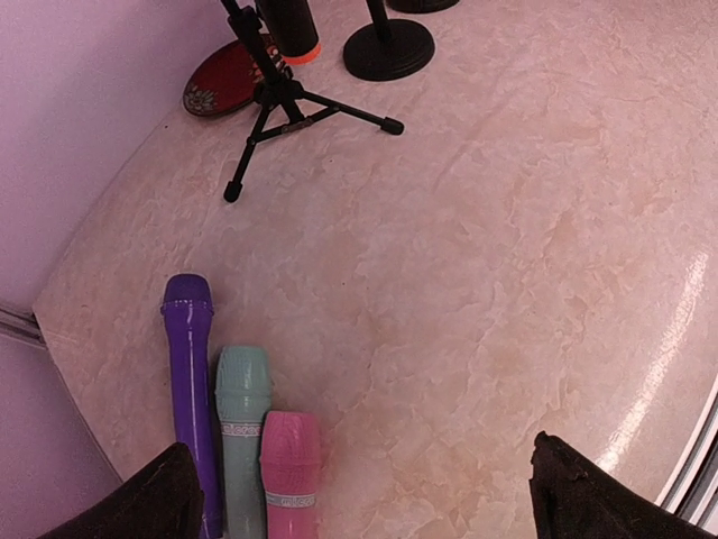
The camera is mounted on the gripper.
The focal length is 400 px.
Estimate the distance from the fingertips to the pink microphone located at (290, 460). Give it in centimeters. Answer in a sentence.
The gap from the gripper tips to the pink microphone located at (290, 460) is around 18.2 centimeters.

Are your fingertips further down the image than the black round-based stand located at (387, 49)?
Yes.

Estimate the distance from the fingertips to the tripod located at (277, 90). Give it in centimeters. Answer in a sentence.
The gap from the gripper tips to the tripod located at (277, 90) is around 33.7 centimeters.

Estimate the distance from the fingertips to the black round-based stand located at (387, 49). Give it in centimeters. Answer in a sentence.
The gap from the gripper tips to the black round-based stand located at (387, 49) is around 43.6 centimeters.

